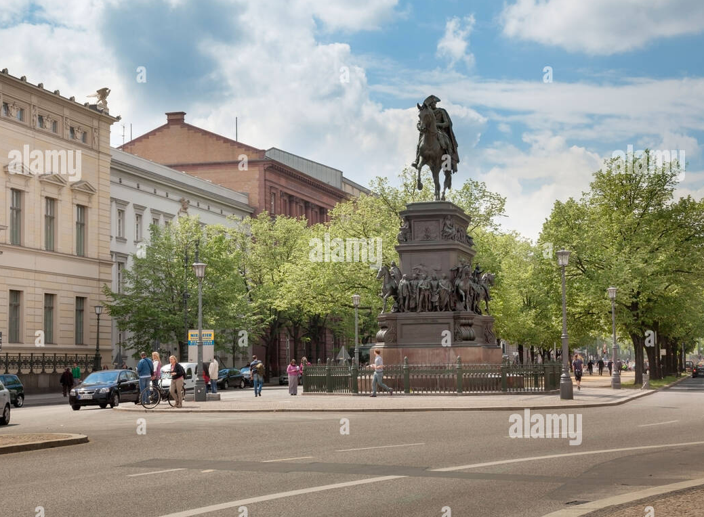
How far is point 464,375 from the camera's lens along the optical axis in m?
37.9

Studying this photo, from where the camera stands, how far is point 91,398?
122 ft

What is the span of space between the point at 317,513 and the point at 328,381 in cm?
3165

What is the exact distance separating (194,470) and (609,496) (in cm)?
620

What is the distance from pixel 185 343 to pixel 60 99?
17.2 metres

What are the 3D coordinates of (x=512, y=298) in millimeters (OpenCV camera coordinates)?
(11988, 2962, 74841)

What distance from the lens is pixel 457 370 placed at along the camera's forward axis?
123 feet

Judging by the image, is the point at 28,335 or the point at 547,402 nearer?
the point at 547,402

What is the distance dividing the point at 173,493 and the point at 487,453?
21.8 ft

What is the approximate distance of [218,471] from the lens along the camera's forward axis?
1453 cm

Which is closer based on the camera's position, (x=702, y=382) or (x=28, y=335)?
(x=28, y=335)

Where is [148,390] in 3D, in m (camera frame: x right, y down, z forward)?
(-7.38, 4.81, 36.25)

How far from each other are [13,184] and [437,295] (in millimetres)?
29188

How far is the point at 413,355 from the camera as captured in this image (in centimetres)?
3940

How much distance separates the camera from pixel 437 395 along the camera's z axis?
37033mm

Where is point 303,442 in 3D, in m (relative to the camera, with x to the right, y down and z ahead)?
(-0.96, 3.64, 19.65)

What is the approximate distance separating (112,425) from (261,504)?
16.5m

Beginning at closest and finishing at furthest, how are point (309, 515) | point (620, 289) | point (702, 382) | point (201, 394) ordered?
point (309, 515) < point (201, 394) < point (620, 289) < point (702, 382)

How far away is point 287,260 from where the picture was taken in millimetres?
78051

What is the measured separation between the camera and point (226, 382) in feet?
223

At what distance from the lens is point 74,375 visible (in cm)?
5710

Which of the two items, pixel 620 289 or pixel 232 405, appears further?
pixel 620 289

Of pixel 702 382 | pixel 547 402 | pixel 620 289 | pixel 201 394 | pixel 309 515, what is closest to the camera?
pixel 309 515
